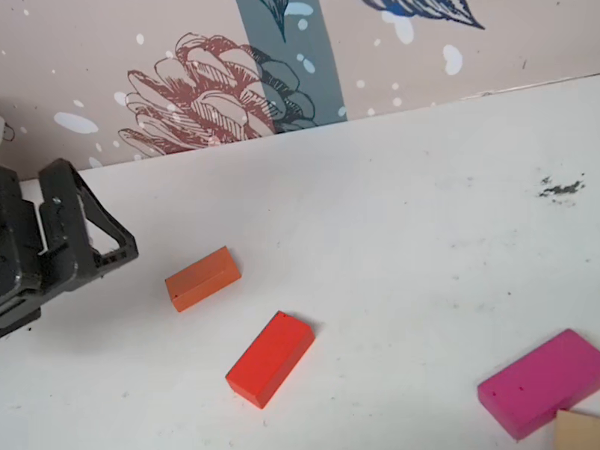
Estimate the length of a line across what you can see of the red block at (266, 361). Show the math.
Actual span ≈ 6.3 cm
Edges: (242, 395), (298, 320)
Span in pixels = √((298 − 242)² + (395 − 320)²) = 94 px
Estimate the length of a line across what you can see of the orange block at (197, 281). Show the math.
Actual span ≈ 5.9 cm
Edges: (170, 297), (233, 261)
Span in pixels = √((233 − 170)² + (297 − 261)²) = 73 px
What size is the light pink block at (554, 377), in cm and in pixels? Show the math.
Actual span ≈ 6.3 cm
Edges: (494, 416), (598, 349)
Span in pixels = √((598 − 494)² + (416 − 349)²) = 124 px
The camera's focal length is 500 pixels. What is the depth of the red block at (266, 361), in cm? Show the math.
Distance from the camera = focal length × actual span ÷ span in pixels = 500 × 6.3 ÷ 94 = 33.5 cm
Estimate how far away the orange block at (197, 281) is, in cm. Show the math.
Distance from the camera = focal length × actual span ÷ span in pixels = 500 × 5.9 ÷ 73 = 40.4 cm
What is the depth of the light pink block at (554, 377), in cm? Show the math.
Distance from the camera = focal length × actual span ÷ span in pixels = 500 × 6.3 ÷ 124 = 25.4 cm
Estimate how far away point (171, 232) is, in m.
0.508
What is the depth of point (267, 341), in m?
0.350
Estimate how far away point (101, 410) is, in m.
0.377
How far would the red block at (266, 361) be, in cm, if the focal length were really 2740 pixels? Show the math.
Distance from the camera = focal length × actual span ÷ span in pixels = 2740 × 6.3 ÷ 94 = 183.6 cm
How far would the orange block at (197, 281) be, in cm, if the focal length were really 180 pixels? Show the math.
Distance from the camera = focal length × actual span ÷ span in pixels = 180 × 5.9 ÷ 73 = 14.5 cm
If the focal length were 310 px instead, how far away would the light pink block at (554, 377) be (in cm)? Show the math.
Distance from the camera = focal length × actual span ÷ span in pixels = 310 × 6.3 ÷ 124 = 15.8 cm
